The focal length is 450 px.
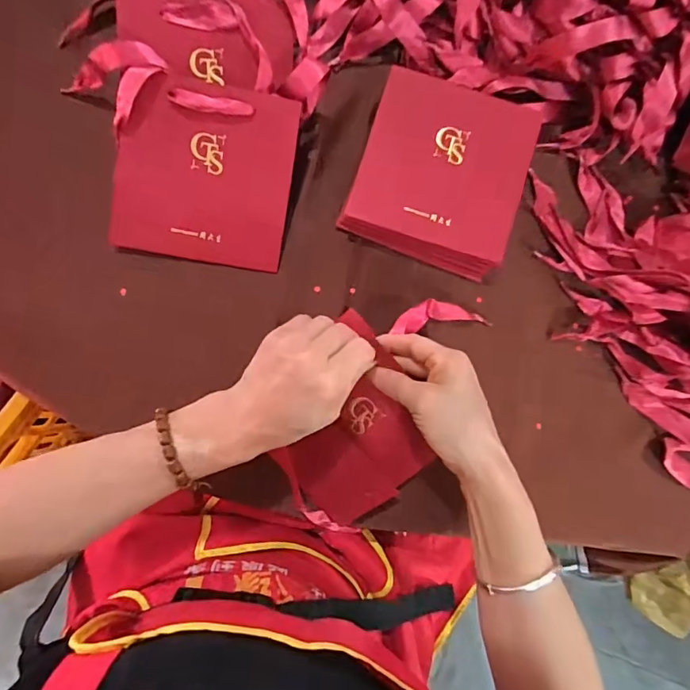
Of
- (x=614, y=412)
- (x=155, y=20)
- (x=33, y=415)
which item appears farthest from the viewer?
(x=33, y=415)

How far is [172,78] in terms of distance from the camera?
0.355 m

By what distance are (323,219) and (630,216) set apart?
30.6cm

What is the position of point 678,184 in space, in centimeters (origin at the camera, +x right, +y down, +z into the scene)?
(32.4, -15.6, 44.2)

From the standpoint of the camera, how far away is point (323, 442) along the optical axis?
380 mm

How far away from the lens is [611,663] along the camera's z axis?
0.889 meters

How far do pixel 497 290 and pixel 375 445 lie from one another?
0.178 m

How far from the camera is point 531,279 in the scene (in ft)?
1.360

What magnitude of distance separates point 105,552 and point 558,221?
1.651ft

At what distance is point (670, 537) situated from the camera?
418 millimetres

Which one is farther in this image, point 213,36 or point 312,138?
point 312,138

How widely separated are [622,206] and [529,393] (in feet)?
0.646

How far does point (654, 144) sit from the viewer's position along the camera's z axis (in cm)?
40.9

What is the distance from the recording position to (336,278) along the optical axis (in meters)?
0.411

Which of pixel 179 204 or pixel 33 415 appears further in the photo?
pixel 33 415

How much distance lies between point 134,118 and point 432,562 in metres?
0.525

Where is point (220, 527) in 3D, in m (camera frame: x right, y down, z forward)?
(-0.115, 0.169, 0.419)

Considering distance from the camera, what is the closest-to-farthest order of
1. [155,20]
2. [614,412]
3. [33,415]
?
[155,20], [614,412], [33,415]

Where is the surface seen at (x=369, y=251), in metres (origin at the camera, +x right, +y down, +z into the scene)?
(0.022, -0.085, 0.413)

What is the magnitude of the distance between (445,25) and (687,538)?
20.58 inches

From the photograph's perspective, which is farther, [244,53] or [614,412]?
[614,412]

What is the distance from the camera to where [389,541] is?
50.1 cm

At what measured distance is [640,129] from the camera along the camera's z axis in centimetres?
40.0
